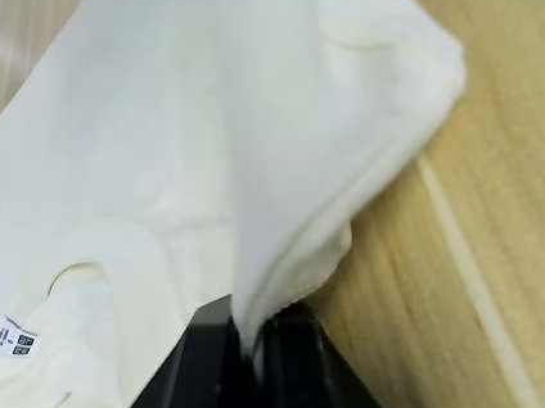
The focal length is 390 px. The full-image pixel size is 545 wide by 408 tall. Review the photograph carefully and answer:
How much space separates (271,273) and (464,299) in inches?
1.70

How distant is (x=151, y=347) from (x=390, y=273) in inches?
2.90

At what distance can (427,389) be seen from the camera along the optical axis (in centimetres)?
8.3

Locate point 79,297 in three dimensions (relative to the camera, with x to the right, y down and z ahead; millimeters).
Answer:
(-74, 35, 140)

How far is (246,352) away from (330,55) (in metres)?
0.073

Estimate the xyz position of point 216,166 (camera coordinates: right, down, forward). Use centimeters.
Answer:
(-1.8, -1.2, 12.6)

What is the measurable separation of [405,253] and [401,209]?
11 millimetres

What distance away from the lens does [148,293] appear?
0.121 m

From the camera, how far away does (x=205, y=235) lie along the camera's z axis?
0.118 m

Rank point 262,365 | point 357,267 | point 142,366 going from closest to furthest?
point 262,365
point 357,267
point 142,366

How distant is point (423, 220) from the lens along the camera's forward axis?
0.276 ft

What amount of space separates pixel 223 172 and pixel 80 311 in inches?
3.01

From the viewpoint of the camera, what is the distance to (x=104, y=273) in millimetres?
135

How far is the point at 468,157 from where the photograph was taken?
0.096m

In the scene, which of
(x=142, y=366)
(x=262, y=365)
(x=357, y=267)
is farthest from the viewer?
(x=142, y=366)

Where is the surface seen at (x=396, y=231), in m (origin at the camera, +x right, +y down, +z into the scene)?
(0.026, 0.006, 0.086)

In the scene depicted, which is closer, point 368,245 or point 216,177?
point 368,245

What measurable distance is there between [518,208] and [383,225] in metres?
0.027

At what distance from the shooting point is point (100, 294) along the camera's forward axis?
13.3 cm

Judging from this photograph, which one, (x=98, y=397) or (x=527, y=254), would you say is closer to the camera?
(x=527, y=254)

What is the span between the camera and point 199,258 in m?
0.115

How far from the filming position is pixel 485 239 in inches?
3.45

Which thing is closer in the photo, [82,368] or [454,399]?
[454,399]
